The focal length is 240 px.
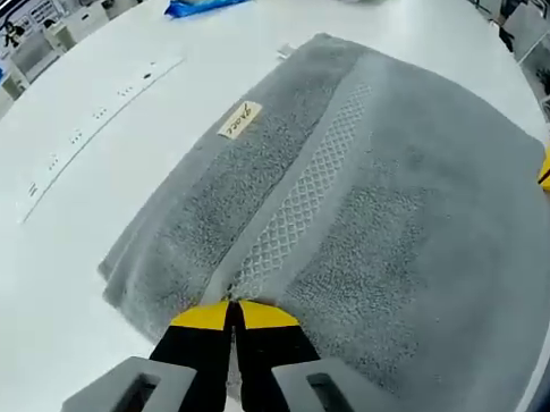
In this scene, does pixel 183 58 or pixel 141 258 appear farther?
pixel 183 58

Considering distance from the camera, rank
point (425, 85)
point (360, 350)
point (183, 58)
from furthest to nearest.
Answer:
point (183, 58) > point (425, 85) > point (360, 350)

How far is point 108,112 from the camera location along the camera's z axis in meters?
0.213

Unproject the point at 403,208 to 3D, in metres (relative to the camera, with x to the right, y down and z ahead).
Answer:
(0.084, 0.002, 0.141)

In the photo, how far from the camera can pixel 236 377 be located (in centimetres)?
10.2

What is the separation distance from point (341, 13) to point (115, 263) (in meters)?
0.456

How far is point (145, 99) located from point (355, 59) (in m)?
0.235

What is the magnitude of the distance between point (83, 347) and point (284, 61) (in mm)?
314

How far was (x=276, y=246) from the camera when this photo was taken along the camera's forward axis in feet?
0.437

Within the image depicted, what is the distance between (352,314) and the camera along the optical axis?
0.115m

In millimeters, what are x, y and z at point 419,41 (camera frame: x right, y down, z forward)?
(232, -241, 253)

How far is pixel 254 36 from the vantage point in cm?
25.8

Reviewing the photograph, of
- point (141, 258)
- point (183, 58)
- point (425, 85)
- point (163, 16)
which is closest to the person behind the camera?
point (141, 258)

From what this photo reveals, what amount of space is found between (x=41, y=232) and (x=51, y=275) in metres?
0.054

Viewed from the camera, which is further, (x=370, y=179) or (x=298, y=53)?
(x=298, y=53)

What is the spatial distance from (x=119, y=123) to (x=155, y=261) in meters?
0.165

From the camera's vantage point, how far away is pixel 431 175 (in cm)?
15.2

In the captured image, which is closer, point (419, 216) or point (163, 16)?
point (419, 216)

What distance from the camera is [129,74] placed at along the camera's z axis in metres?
0.249

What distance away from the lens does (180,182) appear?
0.160 m

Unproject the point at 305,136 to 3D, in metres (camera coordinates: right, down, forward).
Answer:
(0.023, -0.050, 0.170)

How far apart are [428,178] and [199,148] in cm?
17.5

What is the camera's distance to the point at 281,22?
0.279 meters
